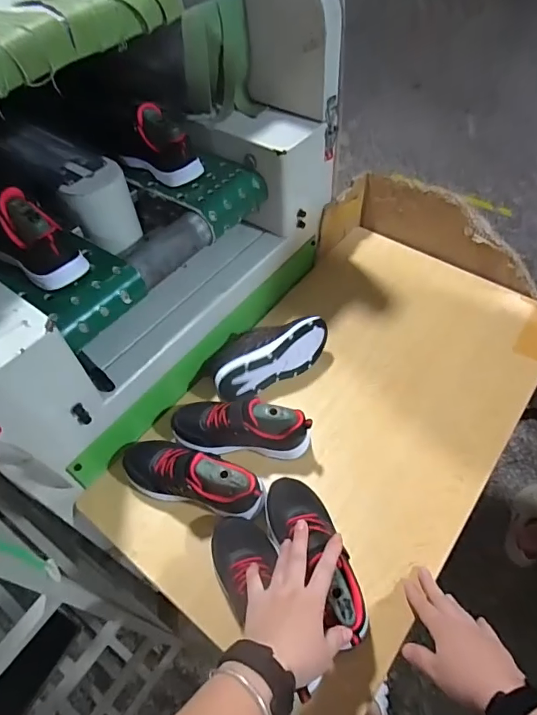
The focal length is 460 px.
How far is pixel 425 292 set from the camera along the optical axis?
0.904 meters

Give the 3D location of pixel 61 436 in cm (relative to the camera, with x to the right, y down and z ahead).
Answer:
(-27.1, 10.3, 59.8)

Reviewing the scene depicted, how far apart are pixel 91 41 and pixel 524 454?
161.1cm

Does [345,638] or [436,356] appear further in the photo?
[436,356]

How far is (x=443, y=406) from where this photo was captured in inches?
30.52

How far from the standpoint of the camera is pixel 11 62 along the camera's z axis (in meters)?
0.471

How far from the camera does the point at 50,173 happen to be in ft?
2.239

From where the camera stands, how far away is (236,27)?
0.692 m

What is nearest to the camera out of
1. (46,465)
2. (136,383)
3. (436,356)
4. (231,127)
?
(46,465)

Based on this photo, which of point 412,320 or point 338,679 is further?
point 412,320

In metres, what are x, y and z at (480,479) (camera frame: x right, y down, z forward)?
(0.316, 0.182, 0.679)

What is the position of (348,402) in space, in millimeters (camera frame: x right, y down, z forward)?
(137, 76, 776)

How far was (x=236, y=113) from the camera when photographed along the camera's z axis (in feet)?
2.526

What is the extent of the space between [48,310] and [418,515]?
586 millimetres

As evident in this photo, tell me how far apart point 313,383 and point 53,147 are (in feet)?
1.881

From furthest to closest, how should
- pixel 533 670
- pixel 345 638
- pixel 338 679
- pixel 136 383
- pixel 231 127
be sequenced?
pixel 533 670 > pixel 231 127 > pixel 136 383 > pixel 338 679 > pixel 345 638

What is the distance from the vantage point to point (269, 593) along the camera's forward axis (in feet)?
1.632

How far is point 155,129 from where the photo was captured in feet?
2.283

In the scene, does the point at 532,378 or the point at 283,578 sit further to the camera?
the point at 532,378

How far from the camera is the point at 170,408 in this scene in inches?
30.95

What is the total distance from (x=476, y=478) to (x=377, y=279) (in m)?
0.431

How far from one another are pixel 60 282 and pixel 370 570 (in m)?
0.567

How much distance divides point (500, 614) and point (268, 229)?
1.266m
